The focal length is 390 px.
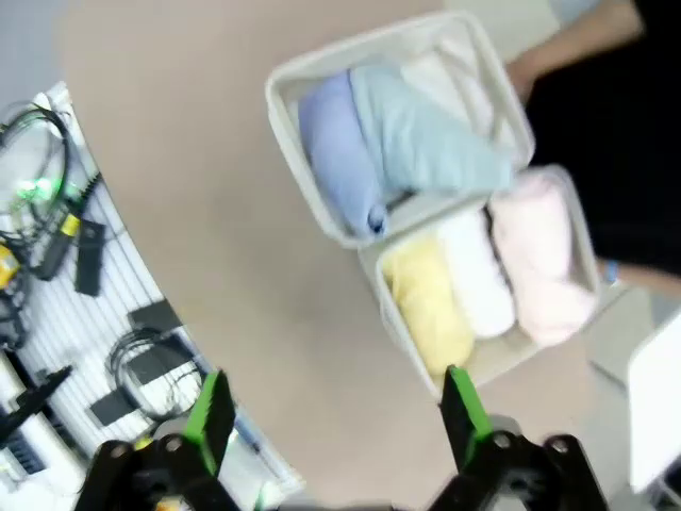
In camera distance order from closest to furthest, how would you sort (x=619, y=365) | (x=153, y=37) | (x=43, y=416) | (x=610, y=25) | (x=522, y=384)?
(x=610, y=25)
(x=153, y=37)
(x=522, y=384)
(x=43, y=416)
(x=619, y=365)

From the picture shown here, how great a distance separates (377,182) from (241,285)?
0.908ft

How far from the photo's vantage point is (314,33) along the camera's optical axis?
491mm

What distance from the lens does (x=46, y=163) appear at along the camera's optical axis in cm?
57.2

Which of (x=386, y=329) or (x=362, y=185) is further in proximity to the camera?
(x=386, y=329)

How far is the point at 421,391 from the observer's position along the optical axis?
24.23 inches

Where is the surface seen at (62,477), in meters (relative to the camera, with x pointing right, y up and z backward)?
(-0.703, -0.538, -0.678)

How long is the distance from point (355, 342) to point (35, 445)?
842mm

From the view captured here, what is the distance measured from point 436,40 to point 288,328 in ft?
1.530

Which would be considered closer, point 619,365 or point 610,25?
point 610,25

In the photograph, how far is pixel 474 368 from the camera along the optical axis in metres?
0.494

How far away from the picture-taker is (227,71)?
49.2 centimetres

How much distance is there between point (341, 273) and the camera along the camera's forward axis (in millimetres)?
564

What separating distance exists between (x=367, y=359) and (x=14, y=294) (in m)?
0.768

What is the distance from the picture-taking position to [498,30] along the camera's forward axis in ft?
4.408

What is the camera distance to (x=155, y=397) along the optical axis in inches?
28.60

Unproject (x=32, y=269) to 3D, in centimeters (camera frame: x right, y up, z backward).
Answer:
(-64.0, -1.2, -61.8)

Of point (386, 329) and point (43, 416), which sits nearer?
point (386, 329)

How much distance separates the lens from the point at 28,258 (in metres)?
0.617

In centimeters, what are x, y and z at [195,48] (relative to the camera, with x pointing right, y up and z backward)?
(-21.5, 31.8, -47.9)

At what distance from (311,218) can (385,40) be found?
0.862 feet

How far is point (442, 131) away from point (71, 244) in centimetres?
70.8

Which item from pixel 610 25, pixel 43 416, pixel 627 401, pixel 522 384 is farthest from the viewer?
pixel 627 401
